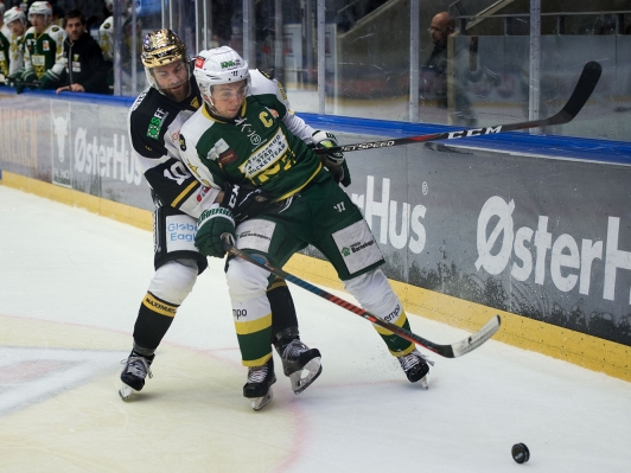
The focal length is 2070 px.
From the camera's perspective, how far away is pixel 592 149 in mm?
7166

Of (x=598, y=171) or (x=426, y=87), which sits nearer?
(x=598, y=171)

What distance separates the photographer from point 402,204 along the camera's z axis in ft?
29.9

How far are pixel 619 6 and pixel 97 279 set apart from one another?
3944 millimetres

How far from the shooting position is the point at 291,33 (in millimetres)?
11016

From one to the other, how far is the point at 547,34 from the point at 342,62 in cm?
252

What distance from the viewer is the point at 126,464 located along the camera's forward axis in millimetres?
5564

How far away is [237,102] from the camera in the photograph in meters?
6.20

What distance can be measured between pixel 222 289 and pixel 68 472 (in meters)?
4.62

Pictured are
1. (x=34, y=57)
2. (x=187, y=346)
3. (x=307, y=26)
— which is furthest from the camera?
(x=34, y=57)

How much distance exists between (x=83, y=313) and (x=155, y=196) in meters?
2.31

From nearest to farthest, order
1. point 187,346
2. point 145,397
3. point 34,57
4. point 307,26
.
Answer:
point 145,397 < point 187,346 < point 307,26 < point 34,57

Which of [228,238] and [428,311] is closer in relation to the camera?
[228,238]

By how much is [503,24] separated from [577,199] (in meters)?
1.25

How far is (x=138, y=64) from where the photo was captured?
45.4ft

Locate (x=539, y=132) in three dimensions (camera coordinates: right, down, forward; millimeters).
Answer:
(864, -403, 8014)

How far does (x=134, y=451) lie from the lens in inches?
227

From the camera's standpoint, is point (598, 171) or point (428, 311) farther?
point (428, 311)

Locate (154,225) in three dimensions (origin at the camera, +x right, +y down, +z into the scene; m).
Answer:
(-0.53, -0.03, 6.79)

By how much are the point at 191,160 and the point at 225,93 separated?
0.34 metres

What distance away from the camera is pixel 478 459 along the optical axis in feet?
18.4

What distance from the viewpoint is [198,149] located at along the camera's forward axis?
20.8 ft

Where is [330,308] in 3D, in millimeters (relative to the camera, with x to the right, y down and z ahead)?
(65, 319, 9148)
